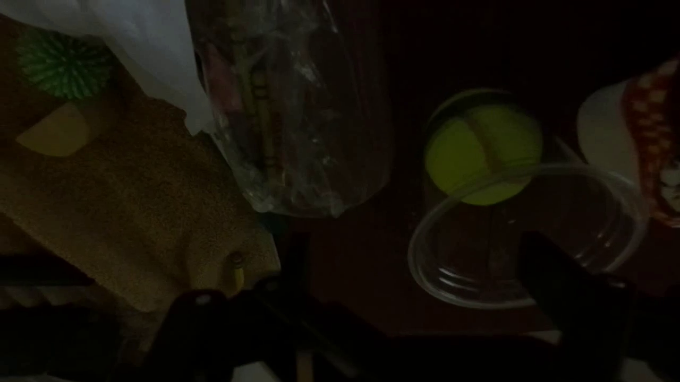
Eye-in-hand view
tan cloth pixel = x=149, y=197
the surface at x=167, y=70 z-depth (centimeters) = 17.4
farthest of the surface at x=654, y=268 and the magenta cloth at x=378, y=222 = magenta cloth not found
